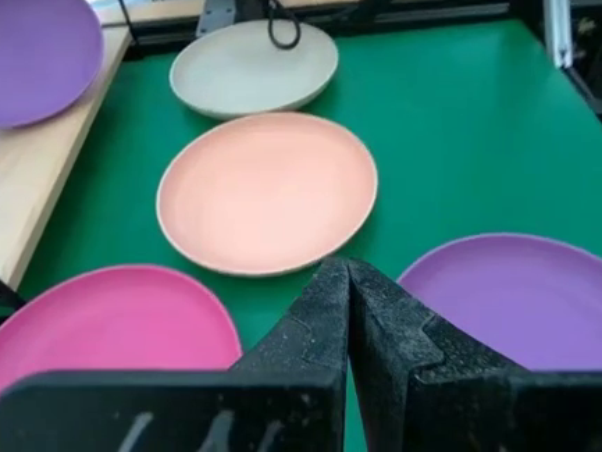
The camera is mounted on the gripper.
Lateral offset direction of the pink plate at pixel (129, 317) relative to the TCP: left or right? Left for the pink plate at pixel (129, 317).
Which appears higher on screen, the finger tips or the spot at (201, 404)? In the image, the finger tips appear higher than the spot at (201, 404).
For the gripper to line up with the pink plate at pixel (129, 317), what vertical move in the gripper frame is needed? That's 0.143 m down, gripper frame.
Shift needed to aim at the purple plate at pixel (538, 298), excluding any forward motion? Move the gripper 0.157 m right and 0.117 m down.
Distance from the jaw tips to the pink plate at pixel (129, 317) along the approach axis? 0.199 m.
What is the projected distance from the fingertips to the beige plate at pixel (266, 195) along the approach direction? Something like 0.300 m.
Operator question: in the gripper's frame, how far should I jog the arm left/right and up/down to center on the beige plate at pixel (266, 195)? Aligning the claw with the beige plate at pixel (266, 195) in the gripper frame takes 0.047 m left and 0.078 m down.
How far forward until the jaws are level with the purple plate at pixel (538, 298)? The purple plate at pixel (538, 298): 0.185 m.
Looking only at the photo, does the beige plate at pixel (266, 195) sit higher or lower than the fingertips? The beige plate at pixel (266, 195) is higher in the photo.
